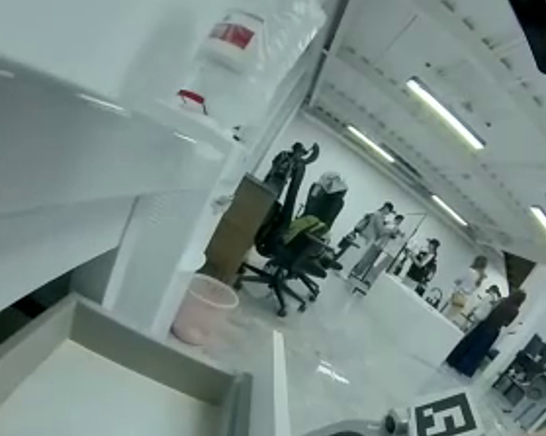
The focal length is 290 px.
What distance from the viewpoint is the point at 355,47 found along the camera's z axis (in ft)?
13.07

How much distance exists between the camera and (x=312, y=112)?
565.7cm

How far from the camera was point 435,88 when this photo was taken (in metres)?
3.53

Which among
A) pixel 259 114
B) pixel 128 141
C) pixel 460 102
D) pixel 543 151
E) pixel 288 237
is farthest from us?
pixel 460 102

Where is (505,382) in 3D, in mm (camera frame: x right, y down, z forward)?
(4145, 2723, 3686)

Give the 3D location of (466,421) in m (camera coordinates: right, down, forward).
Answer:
(0.151, 0.154, 0.163)

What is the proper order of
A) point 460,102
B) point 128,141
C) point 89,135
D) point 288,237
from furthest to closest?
point 460,102
point 288,237
point 128,141
point 89,135

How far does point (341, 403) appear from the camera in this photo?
57.99 inches

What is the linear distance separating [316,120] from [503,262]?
14.943 ft

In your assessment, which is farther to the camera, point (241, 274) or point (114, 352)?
point (241, 274)

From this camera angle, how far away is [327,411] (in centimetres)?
133.2

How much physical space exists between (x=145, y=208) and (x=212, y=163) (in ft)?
0.32

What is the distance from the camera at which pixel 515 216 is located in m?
4.43

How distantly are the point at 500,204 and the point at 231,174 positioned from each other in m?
5.70

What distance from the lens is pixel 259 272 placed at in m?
2.48

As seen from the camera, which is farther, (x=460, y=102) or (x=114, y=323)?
(x=460, y=102)

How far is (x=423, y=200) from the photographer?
5191 millimetres

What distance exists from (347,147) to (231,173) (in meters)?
4.99

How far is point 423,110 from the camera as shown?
4191 millimetres

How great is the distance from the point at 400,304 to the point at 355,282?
1203 mm

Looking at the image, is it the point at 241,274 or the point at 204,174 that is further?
the point at 241,274

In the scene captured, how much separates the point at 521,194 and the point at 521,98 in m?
2.52

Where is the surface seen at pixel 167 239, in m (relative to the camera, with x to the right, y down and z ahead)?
(-0.295, 0.051, 0.841)
